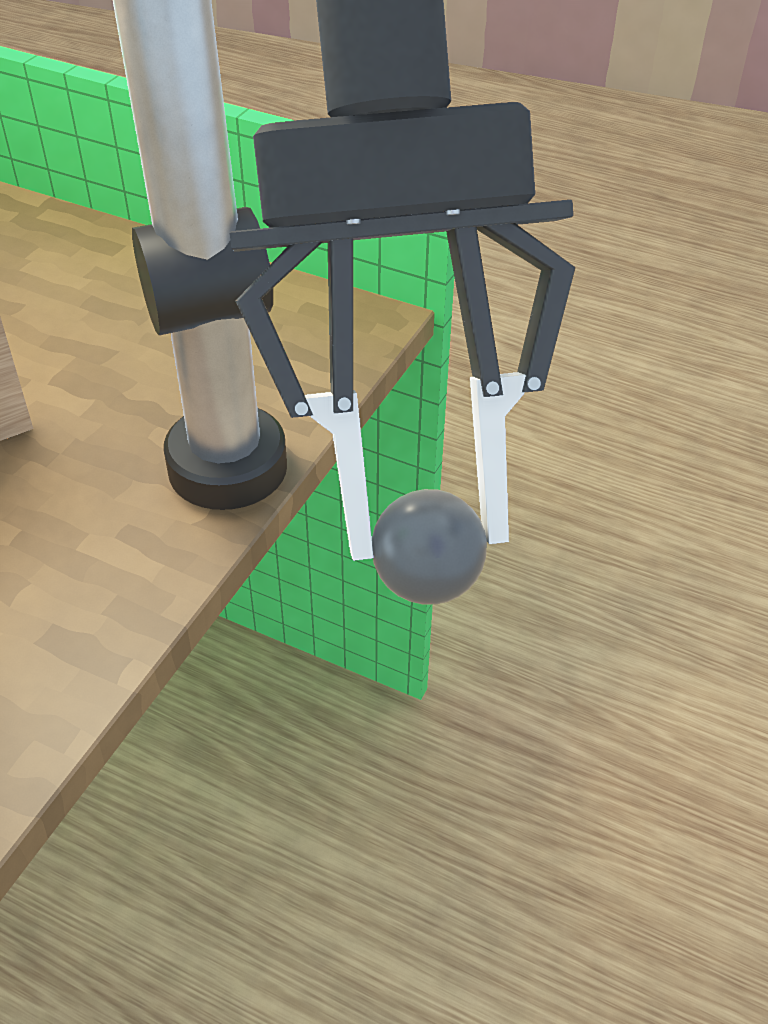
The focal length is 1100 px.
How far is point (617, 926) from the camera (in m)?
1.291
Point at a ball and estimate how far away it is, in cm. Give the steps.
Pixel: (429, 547)
Opposite edges: (429, 489), (429, 604)
Apparent size = 604 − 489 = 115 px
Physical size ≈ 4.2 cm
Distance = focal length × physical size / apparent size = 1100 × 4.2 / 115 = 40.2 cm
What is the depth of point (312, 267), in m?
1.078
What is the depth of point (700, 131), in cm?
263.7
